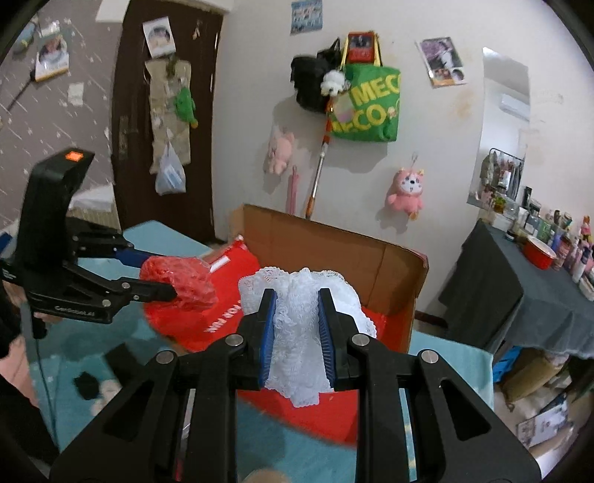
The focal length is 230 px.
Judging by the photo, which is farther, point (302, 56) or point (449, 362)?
point (302, 56)

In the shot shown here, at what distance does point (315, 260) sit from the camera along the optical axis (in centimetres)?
41.3

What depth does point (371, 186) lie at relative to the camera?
116.6 centimetres

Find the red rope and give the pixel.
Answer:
[178,278]

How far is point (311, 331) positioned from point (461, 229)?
124.6cm

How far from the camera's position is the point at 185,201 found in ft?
5.122

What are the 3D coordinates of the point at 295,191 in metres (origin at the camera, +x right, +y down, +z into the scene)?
(0.003, -0.279, 1.396)

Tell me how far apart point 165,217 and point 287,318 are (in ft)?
5.290

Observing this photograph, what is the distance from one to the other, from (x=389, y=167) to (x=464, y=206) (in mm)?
456

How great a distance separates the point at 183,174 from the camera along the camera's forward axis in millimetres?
1278

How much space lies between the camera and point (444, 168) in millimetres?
931

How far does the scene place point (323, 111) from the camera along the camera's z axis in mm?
1016

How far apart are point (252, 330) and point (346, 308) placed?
0.060 meters

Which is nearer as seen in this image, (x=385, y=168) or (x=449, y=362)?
(x=449, y=362)

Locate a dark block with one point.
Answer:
(118, 360)

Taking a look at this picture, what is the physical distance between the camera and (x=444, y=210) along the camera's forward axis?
3.296 ft

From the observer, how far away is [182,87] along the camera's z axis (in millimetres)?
1137

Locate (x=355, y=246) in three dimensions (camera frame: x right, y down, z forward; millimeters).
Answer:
(98, 16, 366)
